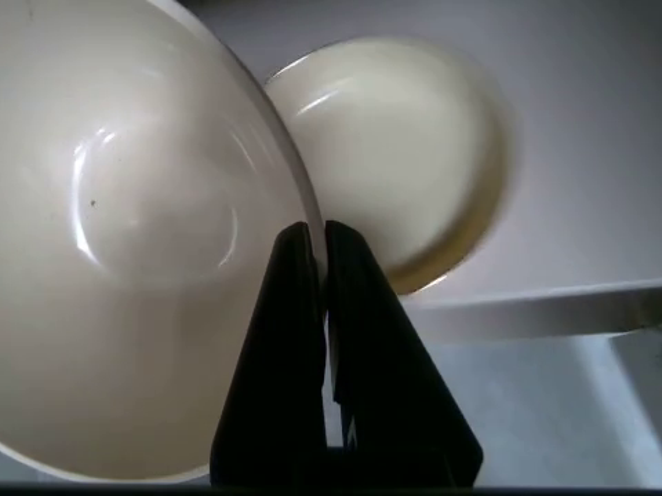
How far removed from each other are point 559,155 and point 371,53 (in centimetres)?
11.7

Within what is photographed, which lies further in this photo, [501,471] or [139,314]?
[501,471]

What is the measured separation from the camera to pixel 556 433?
20.95 inches

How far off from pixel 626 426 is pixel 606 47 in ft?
1.471

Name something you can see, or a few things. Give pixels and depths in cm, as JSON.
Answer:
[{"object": "smaller cream dish", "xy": [411, 152], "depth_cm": 24.4}]

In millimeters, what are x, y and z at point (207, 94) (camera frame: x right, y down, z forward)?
(-41, -51, 147)

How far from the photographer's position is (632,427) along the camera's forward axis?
1.694ft

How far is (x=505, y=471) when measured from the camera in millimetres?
536

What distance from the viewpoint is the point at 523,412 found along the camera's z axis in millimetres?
545

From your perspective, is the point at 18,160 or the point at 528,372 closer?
the point at 18,160

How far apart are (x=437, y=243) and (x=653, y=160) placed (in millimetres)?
97

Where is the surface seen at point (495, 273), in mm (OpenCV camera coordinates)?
(75, 12, 216)

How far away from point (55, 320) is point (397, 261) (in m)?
0.159

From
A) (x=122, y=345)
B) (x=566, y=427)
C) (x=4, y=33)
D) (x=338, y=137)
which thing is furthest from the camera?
(x=566, y=427)

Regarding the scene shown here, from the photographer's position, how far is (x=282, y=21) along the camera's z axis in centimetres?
29.2

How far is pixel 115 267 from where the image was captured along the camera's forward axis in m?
0.182

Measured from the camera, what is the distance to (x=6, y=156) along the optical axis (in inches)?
6.07

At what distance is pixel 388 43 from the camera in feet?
0.869
